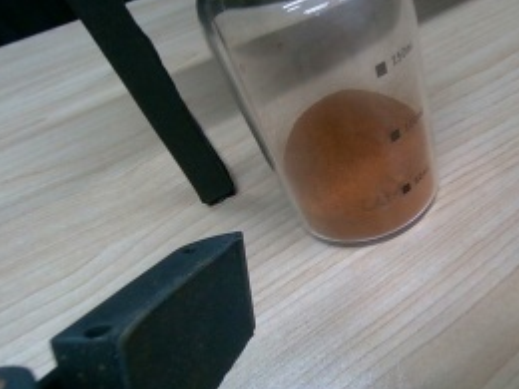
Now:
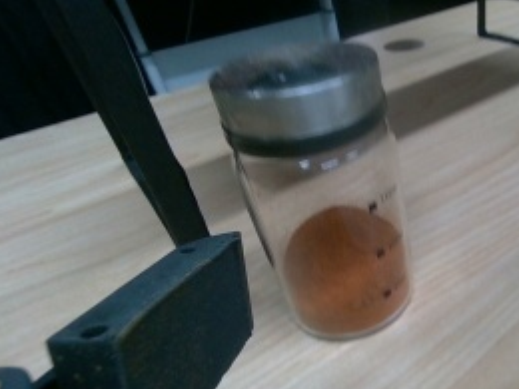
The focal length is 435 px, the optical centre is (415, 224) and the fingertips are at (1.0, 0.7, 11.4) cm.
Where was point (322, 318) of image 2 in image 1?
[331, 220]
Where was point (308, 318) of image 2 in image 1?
[316, 221]
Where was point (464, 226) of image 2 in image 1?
[497, 116]
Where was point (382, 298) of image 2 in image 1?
[400, 194]
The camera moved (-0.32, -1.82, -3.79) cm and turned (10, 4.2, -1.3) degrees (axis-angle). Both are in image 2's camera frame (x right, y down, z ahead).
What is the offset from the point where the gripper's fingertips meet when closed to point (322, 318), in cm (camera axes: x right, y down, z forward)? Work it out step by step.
Match in image 1: (331, 220)
Lens distortion: small
Without the rotation = (331, 220) rotated by (-10, -4.2, 1.3) degrees = (295, 295)
Disparity in x = 295 - 322 = -27 px
Pixels from centre = 295 - 415 = -120 px
Depth = (focal length · move right - pixels from centre · move ahead) / disparity = (435 · (-0.32) - (-120) · (-3.79)) / (-27) = (-139.2 - 454.8) / (-27) = -594 / (-27) = 22.0 cm
Right of the camera = (x - centre x) · depth / focal length = (322 - 415) · 22.0 / 435 = -4.7 cm
Down from the camera = (y - centre y) · depth / focal length = (318 - 224) · 22.0 / 435 = 4.8 cm
Offset = (right, down, depth) - fingertips = (-4.7, 4.8, 22.0) - (1.0, 0.7, 11.4) = (-5.7, 4.1, 10.6) cm
Would the fingertips close on that exact spot? no
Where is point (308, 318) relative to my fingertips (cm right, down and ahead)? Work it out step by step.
Match in image 1: (316, 221)
Lens distortion: small
Without the rotation = (316, 221) rotated by (-10, -4.2, 1.3) degrees = (279, 296)
Disparity in x = 279 - 308 = -29 px
Pixels from centre = 279 - 415 = -136 px
Depth = (focal length · move right - pixels from centre · move ahead) / disparity = (435 · (-0.32) - (-136) · (-3.79)) / (-29) = (-139.2 - 515.44) / (-29) = -654.64 / (-29) = 22.6 cm
Right of the camera = (x - centre x) · depth / focal length = (308 - 415) · 22.6 / 435 = -5.6 cm
Down from the camera = (y - centre y) · depth / focal length = (318 - 224) · 22.6 / 435 = 4.9 cm
Offset = (right, down, depth) - fingertips = (-5.6, 4.9, 22.6) - (1.0, 0.7, 11.4) = (-6.6, 4.2, 11.2) cm
Would the fingertips close on that exact spot? no
